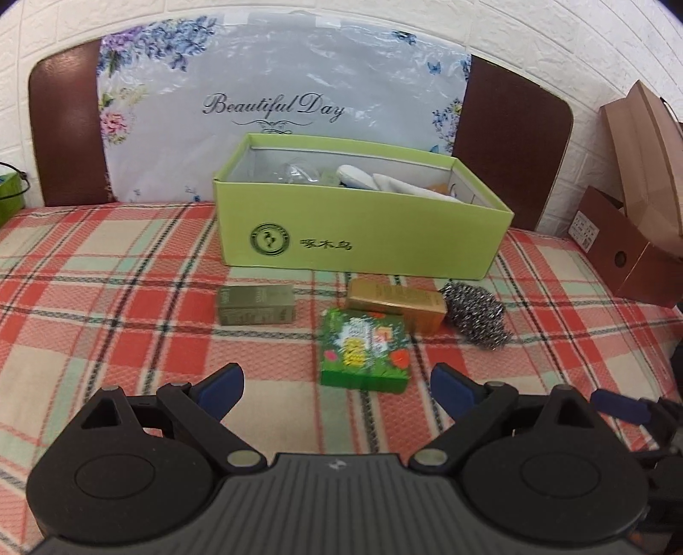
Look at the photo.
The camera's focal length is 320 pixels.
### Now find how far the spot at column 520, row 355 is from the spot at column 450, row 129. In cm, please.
29.8

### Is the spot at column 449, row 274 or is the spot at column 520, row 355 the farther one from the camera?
spot at column 449, row 274

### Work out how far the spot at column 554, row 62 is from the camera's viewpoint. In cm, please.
30.5

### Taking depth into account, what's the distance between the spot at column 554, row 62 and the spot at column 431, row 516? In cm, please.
56.9

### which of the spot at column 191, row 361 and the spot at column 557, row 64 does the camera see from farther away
spot at column 557, row 64

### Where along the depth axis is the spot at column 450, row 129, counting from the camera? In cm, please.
36.7

